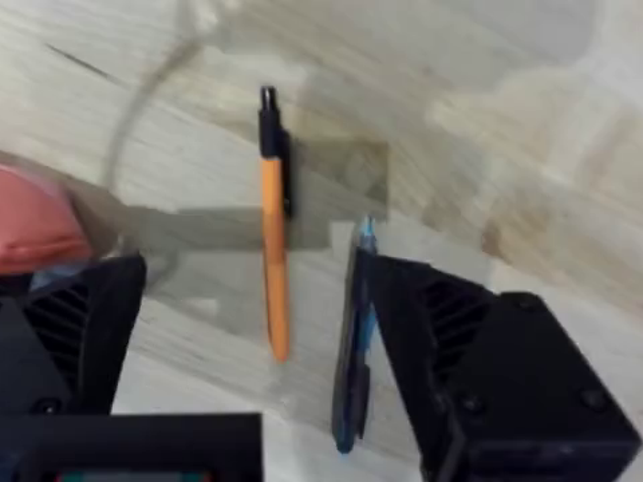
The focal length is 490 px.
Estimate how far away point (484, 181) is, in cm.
24.0
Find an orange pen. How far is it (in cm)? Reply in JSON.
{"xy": [271, 133], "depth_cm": 22.8}
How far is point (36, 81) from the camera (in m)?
0.23
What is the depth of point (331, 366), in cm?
27.6
